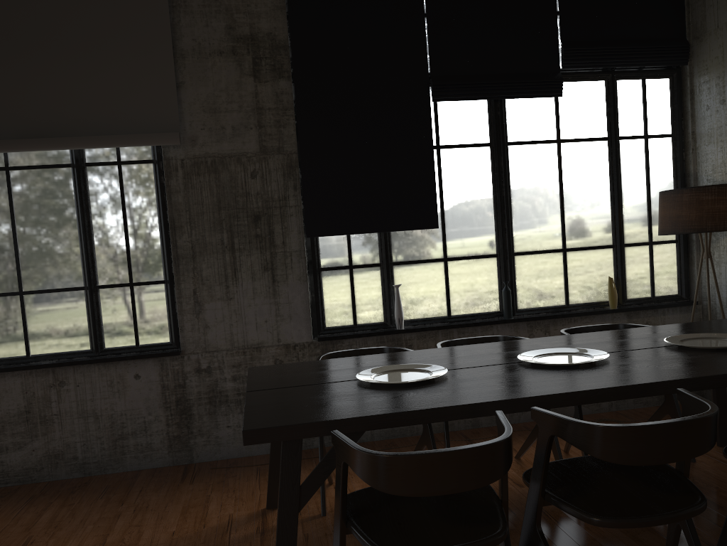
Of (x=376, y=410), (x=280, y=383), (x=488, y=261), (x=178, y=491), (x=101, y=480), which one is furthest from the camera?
(x=488, y=261)

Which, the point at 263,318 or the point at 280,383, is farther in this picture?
the point at 263,318

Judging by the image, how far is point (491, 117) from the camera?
586 cm

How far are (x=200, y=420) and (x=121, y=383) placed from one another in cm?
74

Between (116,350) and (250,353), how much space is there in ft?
3.74

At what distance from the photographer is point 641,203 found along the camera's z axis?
6.17 meters

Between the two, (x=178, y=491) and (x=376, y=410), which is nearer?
(x=376, y=410)

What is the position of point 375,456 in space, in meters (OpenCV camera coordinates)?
(0.04, 0.61, 2.33)

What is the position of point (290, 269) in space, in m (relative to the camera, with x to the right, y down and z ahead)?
(-0.65, -0.21, 5.54)

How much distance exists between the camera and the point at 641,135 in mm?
6116

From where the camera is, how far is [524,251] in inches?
236

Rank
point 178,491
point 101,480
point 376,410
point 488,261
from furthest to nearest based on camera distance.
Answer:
point 488,261 > point 101,480 > point 178,491 > point 376,410

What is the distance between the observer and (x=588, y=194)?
239 inches

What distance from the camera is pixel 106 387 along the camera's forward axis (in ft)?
17.5

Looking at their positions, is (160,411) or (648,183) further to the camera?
(648,183)

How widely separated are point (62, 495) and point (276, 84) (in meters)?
3.78

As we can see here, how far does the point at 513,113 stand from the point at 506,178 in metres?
0.62

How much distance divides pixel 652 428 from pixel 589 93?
445cm

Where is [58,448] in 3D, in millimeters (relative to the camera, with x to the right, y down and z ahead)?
(-2574, 1312, 5312)

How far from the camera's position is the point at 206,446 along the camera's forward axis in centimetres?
551

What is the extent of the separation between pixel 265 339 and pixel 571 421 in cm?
343

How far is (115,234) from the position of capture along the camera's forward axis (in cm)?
539

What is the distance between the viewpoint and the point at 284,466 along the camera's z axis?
287 cm
